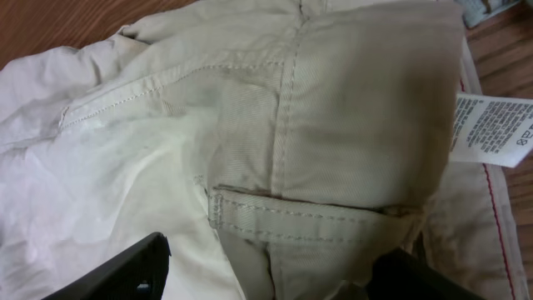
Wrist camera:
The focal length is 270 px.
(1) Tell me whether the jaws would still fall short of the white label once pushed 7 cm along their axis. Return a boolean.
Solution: False
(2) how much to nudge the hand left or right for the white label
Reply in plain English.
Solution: Just about 10.6 cm right.
